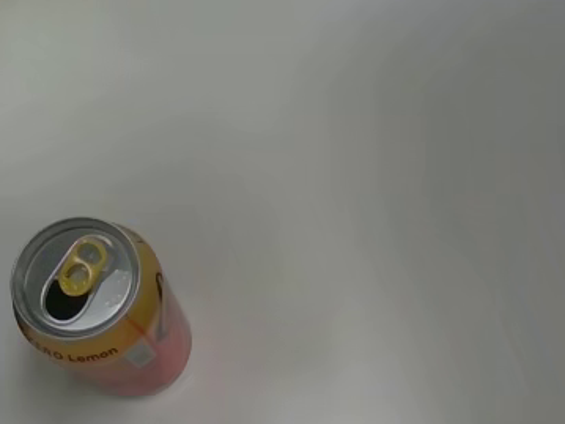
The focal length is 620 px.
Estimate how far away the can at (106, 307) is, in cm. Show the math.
Real span ≈ 6.1 cm
Endpoints: (30, 343), (164, 280)
Apparent span = √((164 − 30)² + (343 − 280)²) = 148 px
Distance from the camera = focal length × real span ÷ apparent span = 620 × 6.1 ÷ 148 = 25.6 cm
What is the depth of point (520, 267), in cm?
38.2
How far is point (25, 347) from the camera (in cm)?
37.3
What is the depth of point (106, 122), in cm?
42.2
